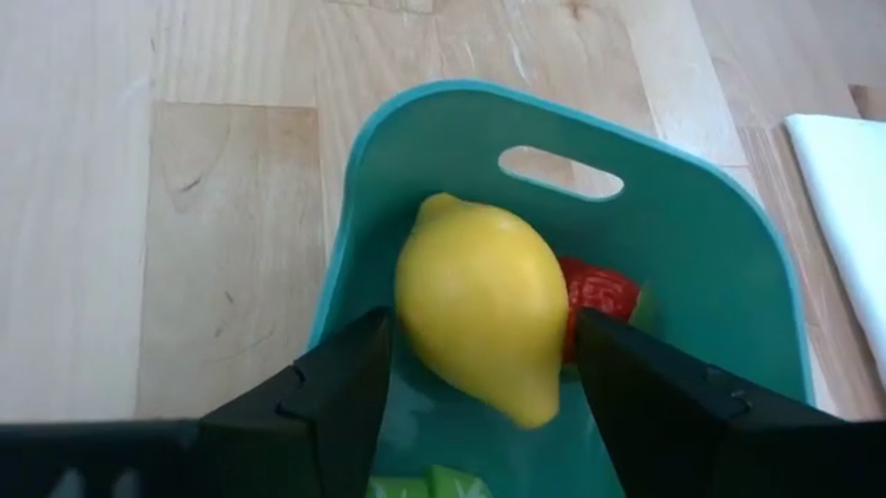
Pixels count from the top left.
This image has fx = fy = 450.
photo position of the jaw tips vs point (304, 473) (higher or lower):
Higher
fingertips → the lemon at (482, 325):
10 millimeters
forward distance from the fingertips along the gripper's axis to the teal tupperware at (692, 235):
13 millimeters
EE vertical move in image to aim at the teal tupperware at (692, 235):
Up
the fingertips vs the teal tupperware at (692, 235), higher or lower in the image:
Lower
